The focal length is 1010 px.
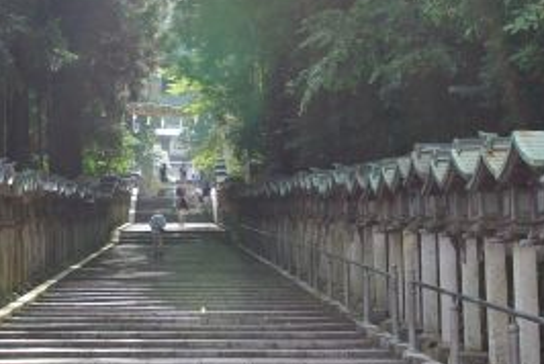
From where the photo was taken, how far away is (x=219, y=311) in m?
14.8

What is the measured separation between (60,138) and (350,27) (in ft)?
56.9

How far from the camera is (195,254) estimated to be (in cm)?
2684

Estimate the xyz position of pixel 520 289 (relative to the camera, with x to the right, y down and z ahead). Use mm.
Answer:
(2168, 944, 9011)

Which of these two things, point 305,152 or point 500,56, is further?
point 305,152

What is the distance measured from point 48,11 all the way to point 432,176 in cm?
1640

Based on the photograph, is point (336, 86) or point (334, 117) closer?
point (336, 86)

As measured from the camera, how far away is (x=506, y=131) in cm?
1650

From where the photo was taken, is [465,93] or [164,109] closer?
[465,93]

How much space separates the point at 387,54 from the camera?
16009mm

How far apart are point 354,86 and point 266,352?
6000 mm

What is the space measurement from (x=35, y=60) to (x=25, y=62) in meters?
0.30

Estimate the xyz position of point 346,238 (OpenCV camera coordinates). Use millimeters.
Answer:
(1159, 885, 15915)

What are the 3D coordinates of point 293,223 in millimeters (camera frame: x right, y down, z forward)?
(439, 884, 21249)

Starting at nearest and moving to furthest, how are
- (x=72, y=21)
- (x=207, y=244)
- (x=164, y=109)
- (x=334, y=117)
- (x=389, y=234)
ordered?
(x=389, y=234) → (x=334, y=117) → (x=72, y=21) → (x=207, y=244) → (x=164, y=109)

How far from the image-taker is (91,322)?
13897 mm

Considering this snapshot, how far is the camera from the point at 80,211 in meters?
26.3

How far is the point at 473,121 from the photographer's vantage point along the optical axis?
1790 centimetres

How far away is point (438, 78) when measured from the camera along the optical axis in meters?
17.1

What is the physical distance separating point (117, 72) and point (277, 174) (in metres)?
5.54

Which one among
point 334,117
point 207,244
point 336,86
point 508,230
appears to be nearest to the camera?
point 508,230

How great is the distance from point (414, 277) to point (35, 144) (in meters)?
21.5

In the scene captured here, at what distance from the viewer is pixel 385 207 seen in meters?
13.2
